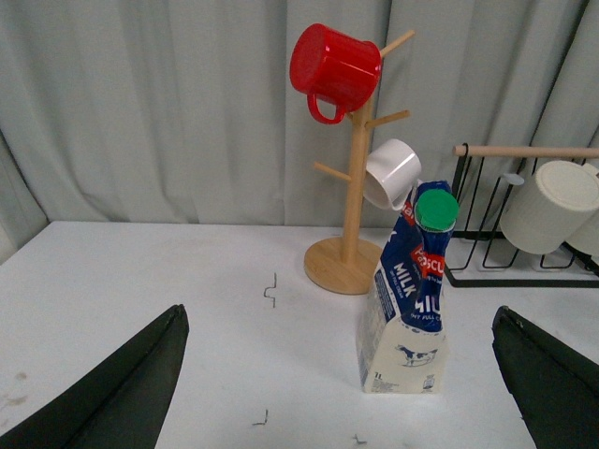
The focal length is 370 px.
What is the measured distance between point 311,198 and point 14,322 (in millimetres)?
420

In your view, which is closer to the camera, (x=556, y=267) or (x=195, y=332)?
(x=195, y=332)

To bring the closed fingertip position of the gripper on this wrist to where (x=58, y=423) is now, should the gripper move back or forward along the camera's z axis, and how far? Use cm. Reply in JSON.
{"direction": "back", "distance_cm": 4.1}

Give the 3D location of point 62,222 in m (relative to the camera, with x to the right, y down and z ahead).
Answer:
(-0.406, -0.014, 0.635)

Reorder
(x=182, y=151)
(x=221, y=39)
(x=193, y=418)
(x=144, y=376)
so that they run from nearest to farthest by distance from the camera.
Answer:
(x=144, y=376) → (x=193, y=418) → (x=221, y=39) → (x=182, y=151)

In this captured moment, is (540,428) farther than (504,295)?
No

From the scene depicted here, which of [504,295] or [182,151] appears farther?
[182,151]

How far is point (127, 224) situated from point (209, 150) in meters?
0.216

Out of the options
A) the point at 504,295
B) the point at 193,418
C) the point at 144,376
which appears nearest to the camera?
the point at 144,376

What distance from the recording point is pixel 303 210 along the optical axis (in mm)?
610

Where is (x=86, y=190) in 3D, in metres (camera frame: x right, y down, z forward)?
(-0.340, -0.064, 0.593)

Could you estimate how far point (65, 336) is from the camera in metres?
0.424

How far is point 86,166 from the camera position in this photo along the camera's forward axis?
56.6 cm

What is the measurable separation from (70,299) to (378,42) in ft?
1.662

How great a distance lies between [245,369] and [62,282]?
0.299 m

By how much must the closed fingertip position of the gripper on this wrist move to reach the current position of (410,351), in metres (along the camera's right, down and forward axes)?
(0.086, 0.082, 0.218)

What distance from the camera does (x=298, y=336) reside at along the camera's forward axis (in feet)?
1.413

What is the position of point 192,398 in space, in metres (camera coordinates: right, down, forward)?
(-0.104, 0.163, 0.360)

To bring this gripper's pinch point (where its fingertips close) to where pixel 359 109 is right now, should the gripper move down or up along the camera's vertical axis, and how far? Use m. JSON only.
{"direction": "up", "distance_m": 0.155}

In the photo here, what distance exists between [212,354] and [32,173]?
1.387ft

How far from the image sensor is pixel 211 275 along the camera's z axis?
1.712 ft

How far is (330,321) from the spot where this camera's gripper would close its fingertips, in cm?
36.3

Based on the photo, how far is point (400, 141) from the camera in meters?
0.483

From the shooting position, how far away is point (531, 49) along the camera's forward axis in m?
0.464

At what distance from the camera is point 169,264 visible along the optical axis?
54.1 centimetres

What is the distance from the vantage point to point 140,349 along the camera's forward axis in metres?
0.079

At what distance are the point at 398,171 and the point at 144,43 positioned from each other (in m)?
0.355
